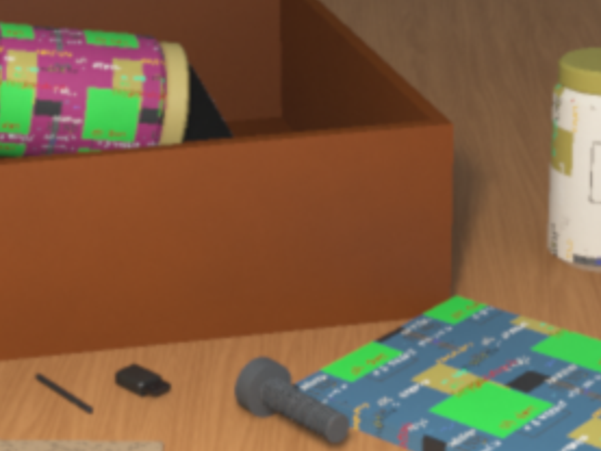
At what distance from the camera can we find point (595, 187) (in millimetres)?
1066

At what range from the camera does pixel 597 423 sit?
885 mm

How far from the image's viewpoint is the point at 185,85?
3.617 ft

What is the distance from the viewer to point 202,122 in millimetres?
1247

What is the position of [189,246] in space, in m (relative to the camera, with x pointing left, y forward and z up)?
(0.063, 0.976, -0.012)

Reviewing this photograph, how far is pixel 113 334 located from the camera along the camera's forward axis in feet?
3.23

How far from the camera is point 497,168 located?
4.170 ft

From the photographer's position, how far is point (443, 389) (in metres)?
0.92

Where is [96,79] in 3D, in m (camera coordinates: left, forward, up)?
(0.130, 1.081, 0.094)

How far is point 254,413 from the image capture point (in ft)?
2.97

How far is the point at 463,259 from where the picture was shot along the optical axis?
1112 mm

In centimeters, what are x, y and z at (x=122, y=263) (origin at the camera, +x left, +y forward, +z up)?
(10.1, 97.0, -2.2)
